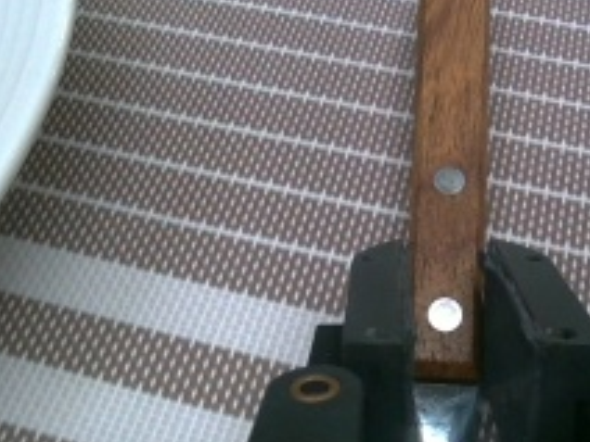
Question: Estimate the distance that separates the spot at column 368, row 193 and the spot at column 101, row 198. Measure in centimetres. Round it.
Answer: 6 cm

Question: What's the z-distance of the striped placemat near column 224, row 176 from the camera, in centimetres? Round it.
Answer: 13 cm

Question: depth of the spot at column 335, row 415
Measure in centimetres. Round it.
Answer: 6 cm

